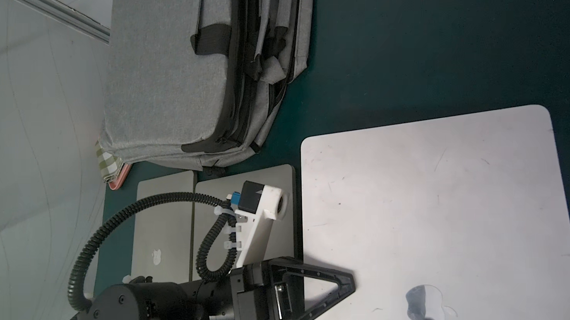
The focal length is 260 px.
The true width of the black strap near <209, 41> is 40 millimetres.
